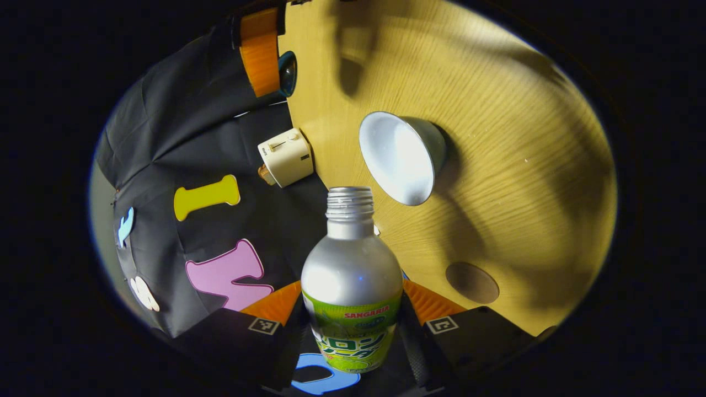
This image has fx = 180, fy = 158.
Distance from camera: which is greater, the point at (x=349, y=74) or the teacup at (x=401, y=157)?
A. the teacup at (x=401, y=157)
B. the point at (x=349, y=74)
B

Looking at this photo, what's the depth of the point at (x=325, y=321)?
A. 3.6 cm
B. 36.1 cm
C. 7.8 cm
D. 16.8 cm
C

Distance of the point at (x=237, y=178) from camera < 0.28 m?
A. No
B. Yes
A

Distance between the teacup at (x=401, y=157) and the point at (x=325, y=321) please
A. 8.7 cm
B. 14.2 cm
B

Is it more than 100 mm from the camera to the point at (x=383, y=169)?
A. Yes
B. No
A

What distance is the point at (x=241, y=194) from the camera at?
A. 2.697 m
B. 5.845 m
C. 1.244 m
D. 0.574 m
D

